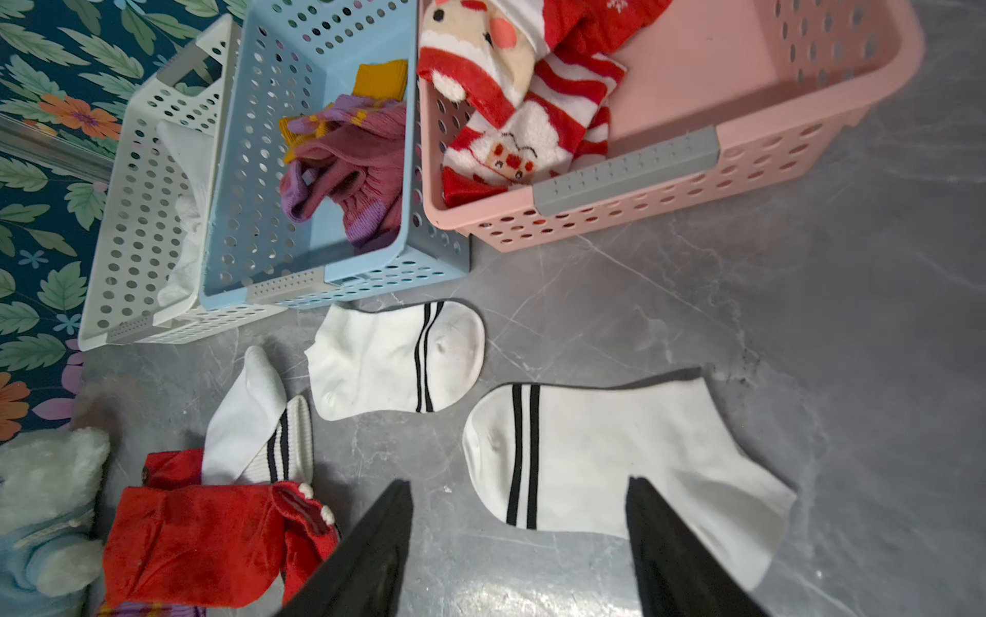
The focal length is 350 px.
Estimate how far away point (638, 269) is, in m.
0.223
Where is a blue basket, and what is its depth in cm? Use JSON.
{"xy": [275, 260], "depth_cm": 32.3}
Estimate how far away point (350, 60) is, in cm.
38.6
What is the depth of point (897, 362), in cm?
16.6
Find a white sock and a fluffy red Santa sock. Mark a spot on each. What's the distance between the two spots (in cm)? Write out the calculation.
White sock: at (597, 438), depth ≈ 21.2 cm
Fluffy red Santa sock: at (522, 152), depth ≈ 21.8 cm
Offset across the image ≈ 17.2 cm
Depth offset = 21.8 - 21.2 = 0.6 cm
Distance = √(offset across the image² + depth offset²) = √(17.2² + 0.6²) = 17.2 cm
